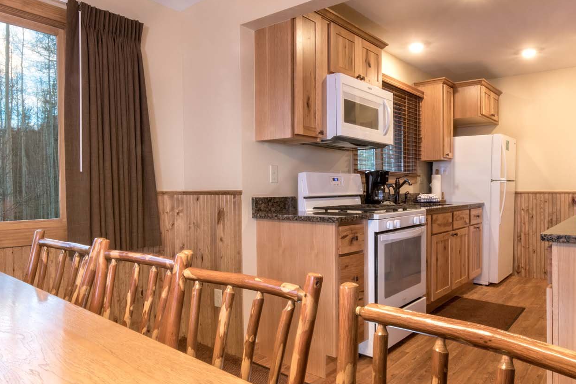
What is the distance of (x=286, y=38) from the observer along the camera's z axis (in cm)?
256

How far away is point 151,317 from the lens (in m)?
2.74

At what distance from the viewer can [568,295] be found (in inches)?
66.1

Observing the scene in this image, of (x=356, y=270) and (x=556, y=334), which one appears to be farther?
(x=356, y=270)

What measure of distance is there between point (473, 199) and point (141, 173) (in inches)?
136

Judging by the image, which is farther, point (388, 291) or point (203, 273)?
point (388, 291)

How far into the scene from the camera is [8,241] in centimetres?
222

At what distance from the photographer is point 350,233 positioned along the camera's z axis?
244 centimetres

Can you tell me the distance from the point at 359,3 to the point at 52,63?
205cm

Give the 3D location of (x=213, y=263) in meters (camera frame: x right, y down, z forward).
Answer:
(-0.47, 0.46, 2.74)

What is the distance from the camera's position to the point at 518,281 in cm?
460

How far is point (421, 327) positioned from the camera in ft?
2.25

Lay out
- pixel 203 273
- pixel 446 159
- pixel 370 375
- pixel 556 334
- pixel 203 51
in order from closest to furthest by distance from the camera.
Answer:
pixel 203 273, pixel 556 334, pixel 370 375, pixel 203 51, pixel 446 159

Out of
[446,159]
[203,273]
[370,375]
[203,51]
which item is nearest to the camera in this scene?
[203,273]

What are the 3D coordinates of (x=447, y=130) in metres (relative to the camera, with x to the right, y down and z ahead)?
(1.75, -0.68, 4.54)

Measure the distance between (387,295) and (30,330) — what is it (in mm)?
2075

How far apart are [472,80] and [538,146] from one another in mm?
1179

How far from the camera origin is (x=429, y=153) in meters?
4.50

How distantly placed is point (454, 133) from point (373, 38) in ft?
8.70

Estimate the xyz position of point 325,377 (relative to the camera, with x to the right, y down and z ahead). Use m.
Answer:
(0.21, 1.04, 2.40)

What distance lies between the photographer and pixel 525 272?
4.82m

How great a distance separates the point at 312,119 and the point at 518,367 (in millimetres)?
1898
